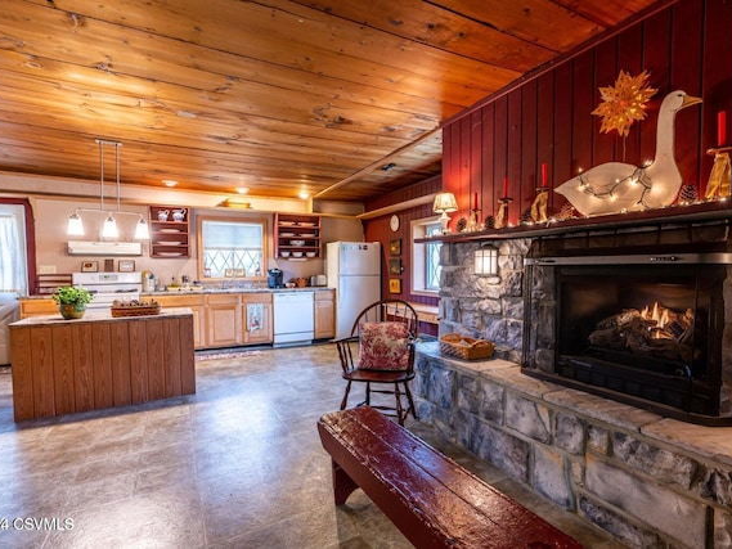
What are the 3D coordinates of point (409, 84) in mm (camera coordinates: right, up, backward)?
(292, 1263, -2490)

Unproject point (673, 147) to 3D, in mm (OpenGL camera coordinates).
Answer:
(1419, 588, -1708)

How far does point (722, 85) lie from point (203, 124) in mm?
3336

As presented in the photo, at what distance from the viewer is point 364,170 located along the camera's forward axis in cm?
463

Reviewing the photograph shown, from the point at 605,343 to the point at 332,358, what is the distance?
3.58 m

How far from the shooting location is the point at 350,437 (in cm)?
181

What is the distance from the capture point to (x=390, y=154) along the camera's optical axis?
13.1 feet

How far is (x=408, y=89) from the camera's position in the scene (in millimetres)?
2565

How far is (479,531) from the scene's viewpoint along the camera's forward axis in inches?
45.9

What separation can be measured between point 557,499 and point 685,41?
2257 mm

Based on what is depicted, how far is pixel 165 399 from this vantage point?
3542 mm

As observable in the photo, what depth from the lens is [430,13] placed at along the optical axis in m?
1.80

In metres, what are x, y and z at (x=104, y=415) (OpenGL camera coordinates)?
(-2.17, -1.18, -3.18)

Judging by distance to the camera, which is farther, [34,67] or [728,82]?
[34,67]

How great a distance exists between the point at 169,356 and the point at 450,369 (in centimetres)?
260

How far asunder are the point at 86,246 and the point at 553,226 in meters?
5.73

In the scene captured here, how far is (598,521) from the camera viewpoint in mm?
1723

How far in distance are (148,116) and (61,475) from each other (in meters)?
2.56

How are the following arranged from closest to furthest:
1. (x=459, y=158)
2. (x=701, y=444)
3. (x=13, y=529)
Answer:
(x=701, y=444), (x=13, y=529), (x=459, y=158)

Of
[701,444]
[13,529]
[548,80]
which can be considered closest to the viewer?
[701,444]

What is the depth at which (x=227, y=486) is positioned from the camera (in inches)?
84.7

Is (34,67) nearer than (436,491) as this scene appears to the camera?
No

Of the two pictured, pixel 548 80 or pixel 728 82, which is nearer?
pixel 728 82
